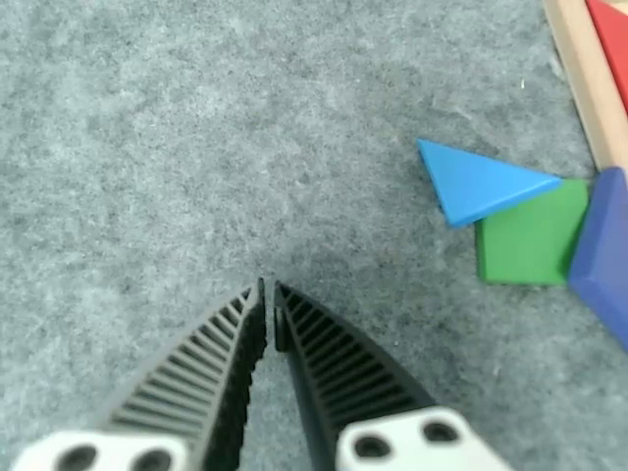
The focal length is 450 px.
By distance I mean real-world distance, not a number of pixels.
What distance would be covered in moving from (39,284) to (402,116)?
132 millimetres

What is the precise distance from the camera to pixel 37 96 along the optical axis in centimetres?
15.7

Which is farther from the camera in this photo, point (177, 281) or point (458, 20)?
point (458, 20)

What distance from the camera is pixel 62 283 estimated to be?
0.470 ft

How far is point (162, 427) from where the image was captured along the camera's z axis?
79 millimetres

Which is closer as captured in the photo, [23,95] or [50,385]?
[50,385]

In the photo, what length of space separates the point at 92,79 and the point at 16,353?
0.311ft

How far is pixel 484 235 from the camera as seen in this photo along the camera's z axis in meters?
0.140

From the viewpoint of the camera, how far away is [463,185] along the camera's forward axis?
0.454 ft

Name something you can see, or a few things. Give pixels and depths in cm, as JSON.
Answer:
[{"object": "blue triangle", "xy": [481, 182], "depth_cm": 13.6}]

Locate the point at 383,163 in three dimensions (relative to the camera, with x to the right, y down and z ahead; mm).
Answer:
(27, -23, 151)

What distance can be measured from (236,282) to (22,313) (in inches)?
2.69

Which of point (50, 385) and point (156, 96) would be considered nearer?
point (50, 385)

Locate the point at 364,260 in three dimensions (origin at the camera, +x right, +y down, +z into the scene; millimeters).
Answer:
(20, 10, 144)

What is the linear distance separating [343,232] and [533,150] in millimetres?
71

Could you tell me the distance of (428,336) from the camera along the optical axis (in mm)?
139

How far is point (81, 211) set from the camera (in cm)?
14.8

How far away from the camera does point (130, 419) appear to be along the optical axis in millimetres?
80
